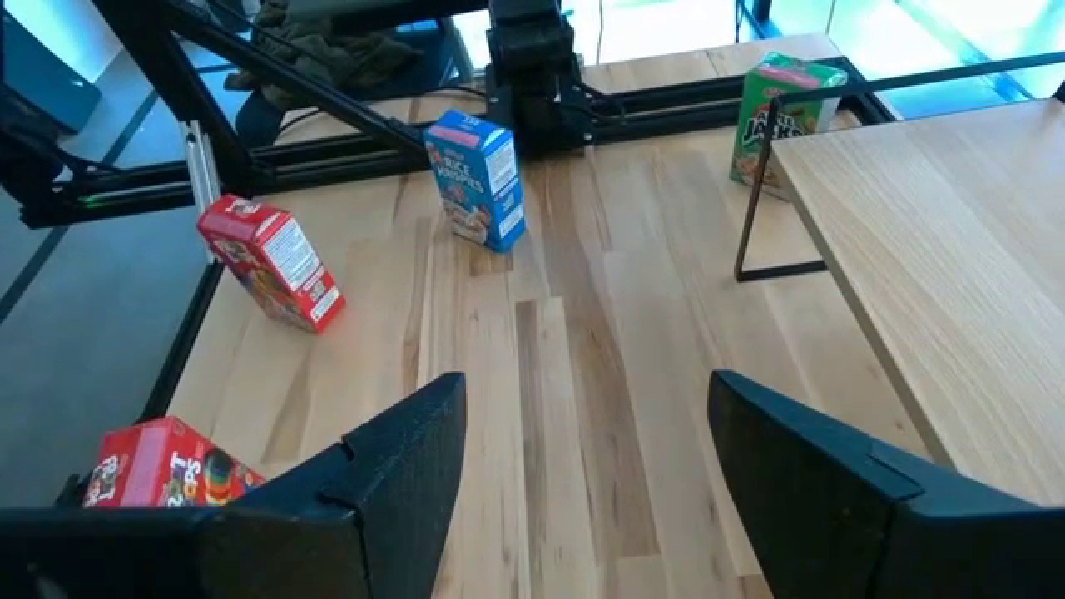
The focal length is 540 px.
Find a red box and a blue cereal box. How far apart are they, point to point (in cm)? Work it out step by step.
Red box: at (250, 230), depth ≈ 42.2 cm
Blue cereal box: at (468, 143), depth ≈ 46.1 cm
Difference in the image plane ≈ 18.4 cm
Depth difference = 46.1 − 42.2 = 3.9 cm
Total distance = √(difference in the image plane² + depth difference²) = √(18.4² + 3.9²) = 18.8 cm
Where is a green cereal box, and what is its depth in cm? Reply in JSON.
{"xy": [782, 75], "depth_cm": 47.1}
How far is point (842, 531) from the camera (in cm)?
6.5
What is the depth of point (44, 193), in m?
0.648
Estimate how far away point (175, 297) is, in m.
0.605
